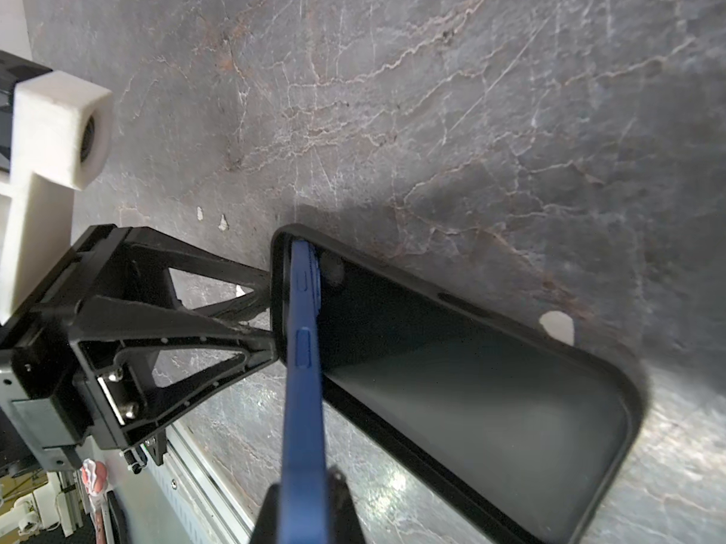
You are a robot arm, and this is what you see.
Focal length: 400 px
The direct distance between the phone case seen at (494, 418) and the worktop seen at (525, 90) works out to 98 mm.
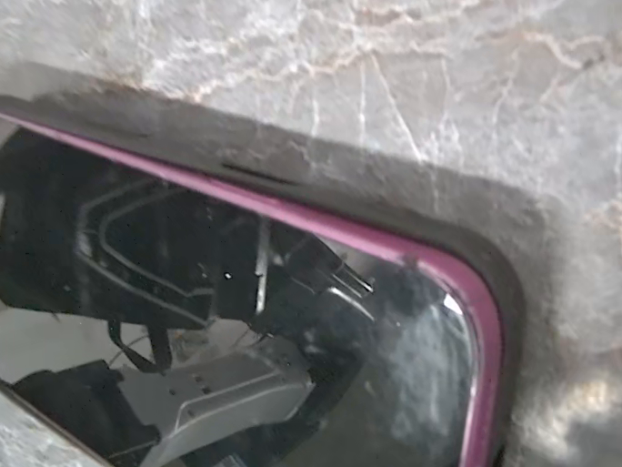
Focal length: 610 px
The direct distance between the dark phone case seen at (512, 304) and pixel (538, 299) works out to 5 mm.
